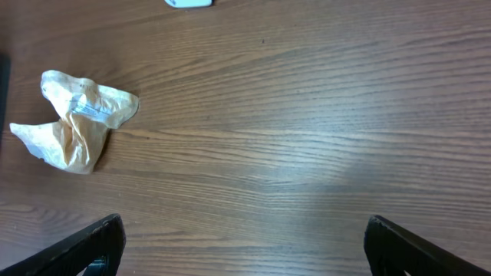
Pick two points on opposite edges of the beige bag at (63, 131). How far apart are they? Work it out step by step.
True span ≈ 17.1 cm
Opposite edges: (45, 161), (95, 83)
Apparent span = sqrt((95 - 45)^2 + (161 - 83)^2) = 93 px
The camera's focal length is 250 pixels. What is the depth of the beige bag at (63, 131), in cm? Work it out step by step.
Depth = focal length * true span / apparent span = 250 * 17.1 / 93 = 46.0 cm
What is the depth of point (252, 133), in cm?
37.6
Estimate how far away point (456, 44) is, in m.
0.301
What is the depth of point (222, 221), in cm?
37.9
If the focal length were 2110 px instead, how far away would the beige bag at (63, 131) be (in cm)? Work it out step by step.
Depth = focal length * true span / apparent span = 2110 * 17.1 / 93 = 388.0 cm
